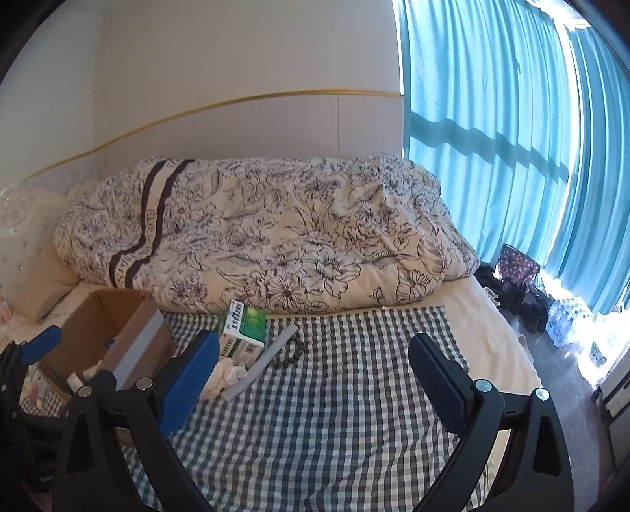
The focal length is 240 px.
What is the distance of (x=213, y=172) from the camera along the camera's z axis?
0.81m

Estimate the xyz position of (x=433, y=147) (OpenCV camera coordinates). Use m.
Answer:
(0.670, -0.662, 1.140)

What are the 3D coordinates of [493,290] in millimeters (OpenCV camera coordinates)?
(1255, 185, 1362)

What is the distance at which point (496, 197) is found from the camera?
1231mm

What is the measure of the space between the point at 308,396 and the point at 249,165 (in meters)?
0.78

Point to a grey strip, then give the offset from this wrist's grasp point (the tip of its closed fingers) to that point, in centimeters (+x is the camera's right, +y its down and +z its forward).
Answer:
(261,360), offset (-10.1, 14.5, 29.6)

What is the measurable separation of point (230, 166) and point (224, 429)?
2.730 ft

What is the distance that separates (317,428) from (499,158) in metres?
1.67

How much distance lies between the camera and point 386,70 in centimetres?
88.9

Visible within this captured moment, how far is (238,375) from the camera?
0.38 meters

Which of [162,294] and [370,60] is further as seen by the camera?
[370,60]

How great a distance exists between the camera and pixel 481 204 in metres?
1.26

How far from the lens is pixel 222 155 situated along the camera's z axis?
1.15 meters

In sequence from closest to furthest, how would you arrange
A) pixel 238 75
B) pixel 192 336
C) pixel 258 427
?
pixel 258 427 < pixel 192 336 < pixel 238 75

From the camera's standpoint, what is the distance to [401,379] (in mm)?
371

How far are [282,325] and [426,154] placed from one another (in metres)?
1.22

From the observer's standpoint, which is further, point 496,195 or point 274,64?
point 496,195

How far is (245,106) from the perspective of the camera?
1023 mm

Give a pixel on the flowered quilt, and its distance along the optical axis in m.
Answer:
[275,232], 0.670 m
